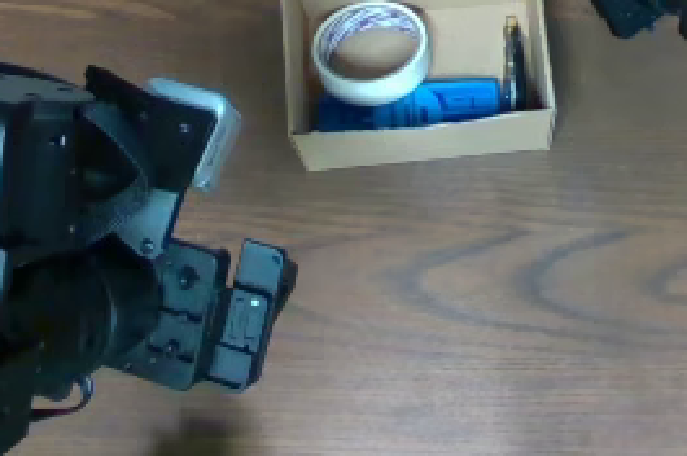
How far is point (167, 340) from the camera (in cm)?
52.3
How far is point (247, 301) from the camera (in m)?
0.535
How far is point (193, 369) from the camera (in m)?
0.521
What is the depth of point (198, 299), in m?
0.519
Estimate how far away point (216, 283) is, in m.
0.518
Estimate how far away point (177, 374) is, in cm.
52.3
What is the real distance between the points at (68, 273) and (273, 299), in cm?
9.9
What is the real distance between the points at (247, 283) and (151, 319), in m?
0.045
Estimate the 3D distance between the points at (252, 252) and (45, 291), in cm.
10.7
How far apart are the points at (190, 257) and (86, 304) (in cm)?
5.7
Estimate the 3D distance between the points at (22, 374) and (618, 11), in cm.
56.4
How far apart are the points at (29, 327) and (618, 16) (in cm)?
53.5
